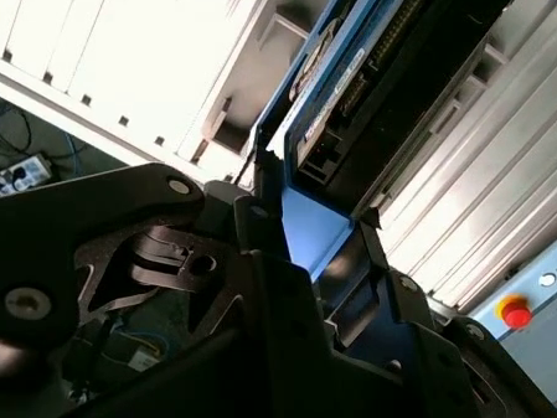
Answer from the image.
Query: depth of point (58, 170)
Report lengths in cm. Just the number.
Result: 139.8
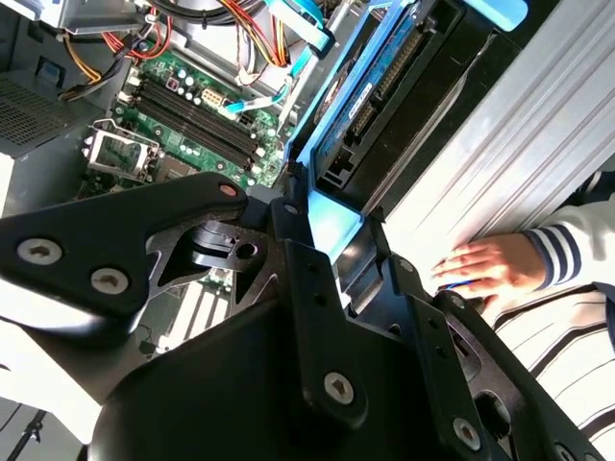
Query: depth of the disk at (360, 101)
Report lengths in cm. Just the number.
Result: 13.6
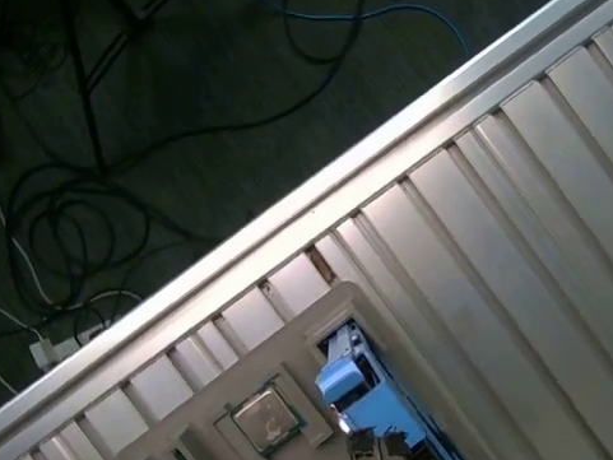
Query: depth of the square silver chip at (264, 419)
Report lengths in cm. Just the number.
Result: 32.0
